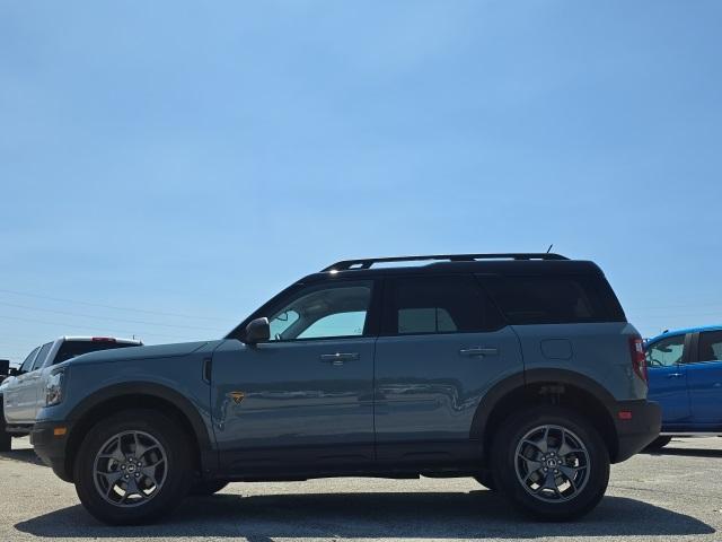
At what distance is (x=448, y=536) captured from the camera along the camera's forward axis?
18.7 feet

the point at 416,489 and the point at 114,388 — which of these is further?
the point at 416,489

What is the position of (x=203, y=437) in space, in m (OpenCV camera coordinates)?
(-1.19, 1.25, 6.43)

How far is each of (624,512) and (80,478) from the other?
4.20 m

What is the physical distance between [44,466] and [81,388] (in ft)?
19.1

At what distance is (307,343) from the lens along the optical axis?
6617 mm

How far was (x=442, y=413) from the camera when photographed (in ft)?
21.0

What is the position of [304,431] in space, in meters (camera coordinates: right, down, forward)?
(-0.43, 1.20, 6.39)

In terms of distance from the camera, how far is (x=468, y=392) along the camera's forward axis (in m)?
6.42

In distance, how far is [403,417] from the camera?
639 cm

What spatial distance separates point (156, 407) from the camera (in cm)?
671

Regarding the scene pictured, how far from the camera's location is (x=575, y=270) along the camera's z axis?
6.85 metres

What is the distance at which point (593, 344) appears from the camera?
6477mm

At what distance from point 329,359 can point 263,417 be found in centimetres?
66

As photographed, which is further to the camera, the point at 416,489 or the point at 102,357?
the point at 416,489

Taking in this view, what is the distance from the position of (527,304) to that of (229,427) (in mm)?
2503

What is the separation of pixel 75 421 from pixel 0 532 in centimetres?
92

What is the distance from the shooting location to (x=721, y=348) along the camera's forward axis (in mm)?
12398

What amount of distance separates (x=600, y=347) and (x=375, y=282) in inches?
71.4

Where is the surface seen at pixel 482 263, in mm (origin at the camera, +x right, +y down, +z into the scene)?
(986, -60, 6938)

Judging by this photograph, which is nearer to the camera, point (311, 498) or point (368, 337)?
point (368, 337)
